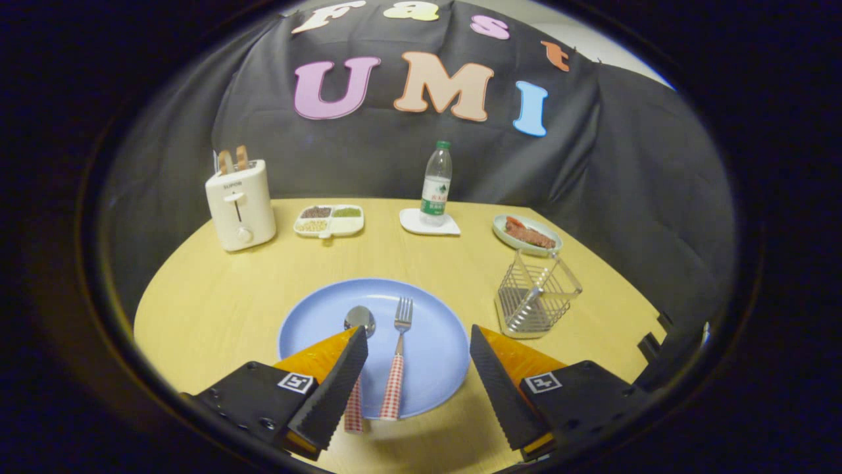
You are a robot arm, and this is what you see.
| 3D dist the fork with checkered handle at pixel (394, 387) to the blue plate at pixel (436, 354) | 0.070 m |
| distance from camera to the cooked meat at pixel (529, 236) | 0.492 m |
